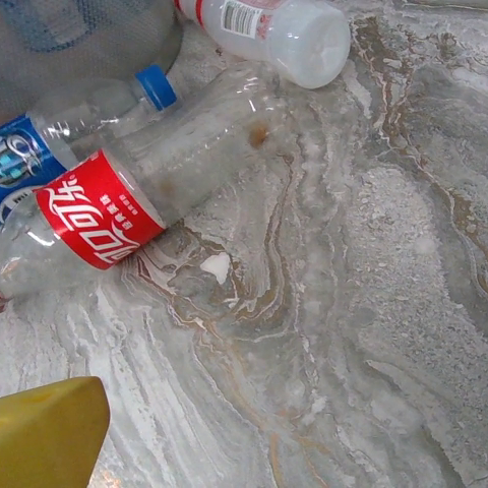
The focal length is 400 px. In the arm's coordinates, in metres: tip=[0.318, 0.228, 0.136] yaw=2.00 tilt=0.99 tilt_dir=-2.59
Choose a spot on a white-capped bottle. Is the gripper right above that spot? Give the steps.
White-capped bottle: at (301, 36)
Where the gripper would land: (350, 437)
Offset right in the image ≈ -0.006 m
Offset up in the image ≈ 0.226 m
Image right, in the arm's axes = (cos(yaw), sin(yaw)) = (cos(2.00), sin(2.00)) = (-0.416, 0.909)
Image up, in the arm's axes = (-sin(yaw), cos(yaw)) = (-0.909, -0.416)
Move = offset right × image right + offset up × image up = -0.006 × (-0.416, 0.909) + 0.226 × (-0.909, -0.416) = (-0.203, -0.099) m
Goal = tip + move = (0.318, 0.228) + (-0.203, -0.099) = (0.115, 0.129) m
Length of the move = √((-0.203)² + (-0.099)²) = 0.226 m
Lined up (within 0.02 m)? 0.226 ≥ 0.02, so no
